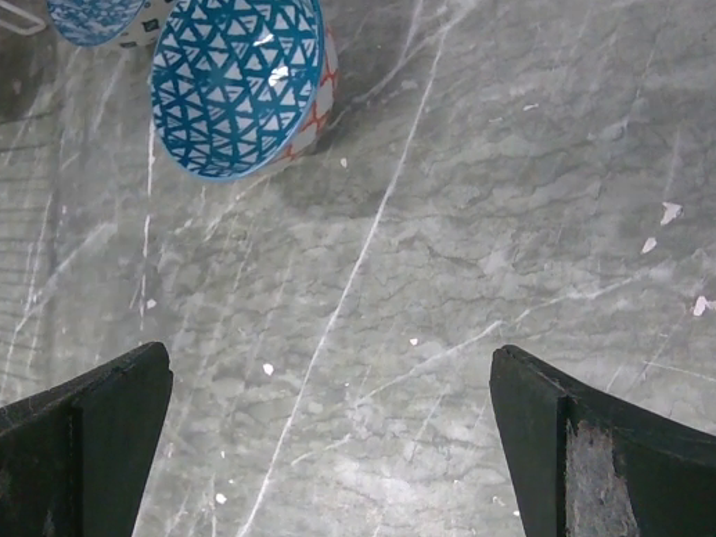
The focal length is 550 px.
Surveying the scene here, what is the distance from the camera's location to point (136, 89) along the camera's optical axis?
399 mm

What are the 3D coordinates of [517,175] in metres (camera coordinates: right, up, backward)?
(0.076, 0.045, -0.263)

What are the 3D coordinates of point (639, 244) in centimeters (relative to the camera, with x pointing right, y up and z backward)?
(12.2, 1.0, -23.6)

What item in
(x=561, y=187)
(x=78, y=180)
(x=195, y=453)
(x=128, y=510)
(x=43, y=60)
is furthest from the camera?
(x=43, y=60)

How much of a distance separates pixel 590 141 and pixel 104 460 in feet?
0.759

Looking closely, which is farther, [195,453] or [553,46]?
[195,453]

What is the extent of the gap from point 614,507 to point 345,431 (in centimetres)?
22.9

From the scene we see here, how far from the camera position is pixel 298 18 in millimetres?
302

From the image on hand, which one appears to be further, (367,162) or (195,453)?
(195,453)

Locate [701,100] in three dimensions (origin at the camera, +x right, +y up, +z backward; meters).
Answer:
(0.142, 0.070, -0.228)

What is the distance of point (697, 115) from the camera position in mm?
229

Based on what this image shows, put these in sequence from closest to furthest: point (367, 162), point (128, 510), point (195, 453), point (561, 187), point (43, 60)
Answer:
point (128, 510) → point (561, 187) → point (367, 162) → point (195, 453) → point (43, 60)

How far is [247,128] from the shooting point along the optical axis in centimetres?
32.8

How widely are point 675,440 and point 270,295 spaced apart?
27.0 cm

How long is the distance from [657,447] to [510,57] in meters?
0.232

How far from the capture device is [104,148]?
414mm

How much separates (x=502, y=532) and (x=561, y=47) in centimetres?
23.1

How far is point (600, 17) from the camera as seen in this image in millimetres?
249

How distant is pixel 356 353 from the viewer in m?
0.300

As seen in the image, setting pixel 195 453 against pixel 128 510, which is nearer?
pixel 128 510

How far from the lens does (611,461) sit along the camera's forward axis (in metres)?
0.085

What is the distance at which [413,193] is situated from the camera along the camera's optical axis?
0.289 metres

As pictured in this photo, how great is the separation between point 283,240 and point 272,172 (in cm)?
4.3
